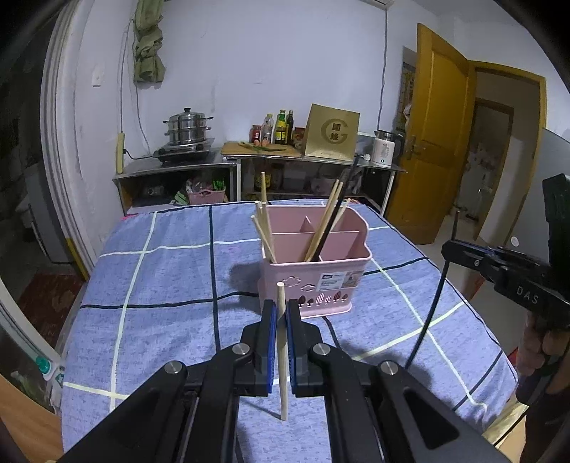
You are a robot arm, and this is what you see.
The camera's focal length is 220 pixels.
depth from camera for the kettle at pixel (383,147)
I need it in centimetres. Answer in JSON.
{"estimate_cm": 116.6}
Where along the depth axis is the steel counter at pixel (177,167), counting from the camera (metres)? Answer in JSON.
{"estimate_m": 1.000}
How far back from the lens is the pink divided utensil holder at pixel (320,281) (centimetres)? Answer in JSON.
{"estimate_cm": 28.3}
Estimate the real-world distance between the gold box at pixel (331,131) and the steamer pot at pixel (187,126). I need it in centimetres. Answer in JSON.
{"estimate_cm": 81.6}
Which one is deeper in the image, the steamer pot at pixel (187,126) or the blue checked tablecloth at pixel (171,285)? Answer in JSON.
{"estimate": "steamer pot"}
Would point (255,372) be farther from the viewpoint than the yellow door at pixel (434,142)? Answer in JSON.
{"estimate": false}
